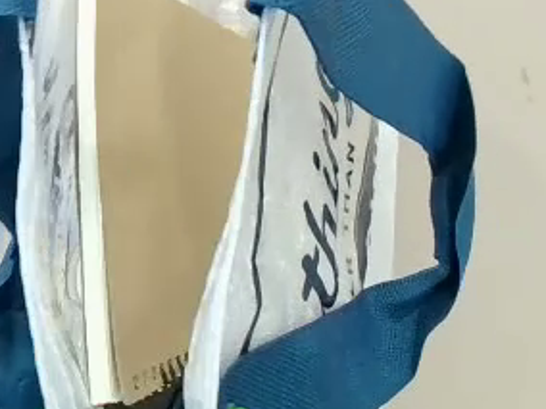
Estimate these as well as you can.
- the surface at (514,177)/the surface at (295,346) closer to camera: the surface at (295,346)
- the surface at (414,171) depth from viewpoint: 40.7 centimetres
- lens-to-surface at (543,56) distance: 40.5 centimetres
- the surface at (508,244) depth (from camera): 40.1 centimetres
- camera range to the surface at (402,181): 40.7 centimetres
